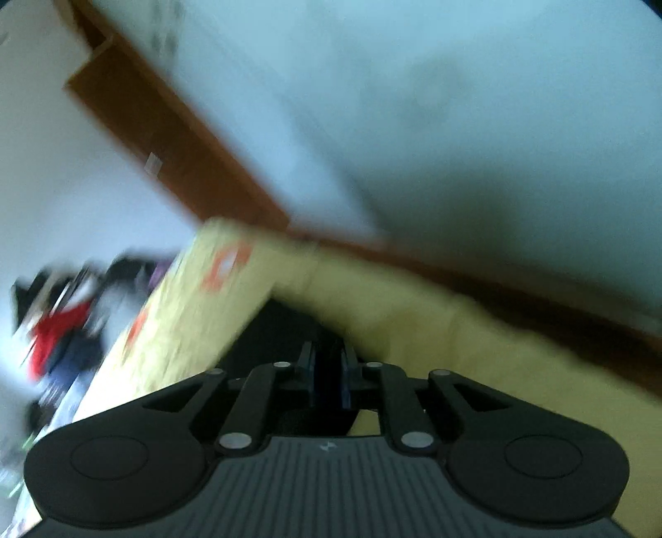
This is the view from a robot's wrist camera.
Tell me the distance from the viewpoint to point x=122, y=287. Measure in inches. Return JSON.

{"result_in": 68.7}

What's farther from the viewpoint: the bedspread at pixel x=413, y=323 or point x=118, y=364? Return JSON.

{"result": "point x=118, y=364"}

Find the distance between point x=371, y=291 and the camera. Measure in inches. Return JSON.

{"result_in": 7.8}

